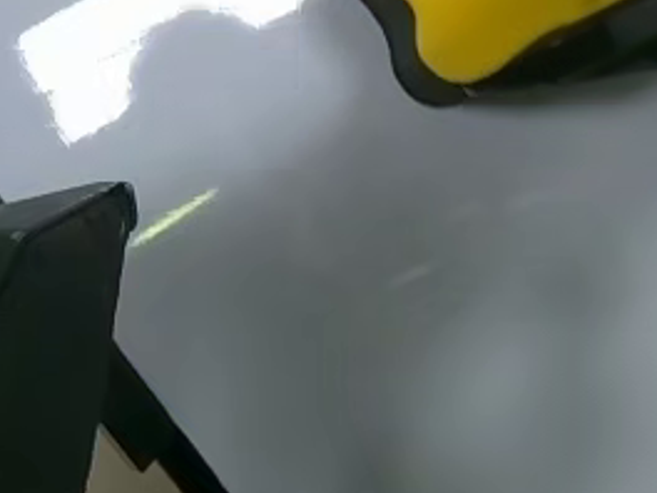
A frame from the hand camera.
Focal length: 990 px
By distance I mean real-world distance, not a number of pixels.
distance from point (389, 202) to point (324, 80) is roughly 2.2 cm
The z-distance from the camera to point (367, 48) is 16.1 cm.
Point (284, 143) sits 15.1 cm from the camera.
The camera is separated from point (230, 178) by 14.6 cm.
The z-distance from the camera to point (314, 73) is 15.6 cm.
The distance between the camera and point (324, 80) comes out to 15.7 cm.
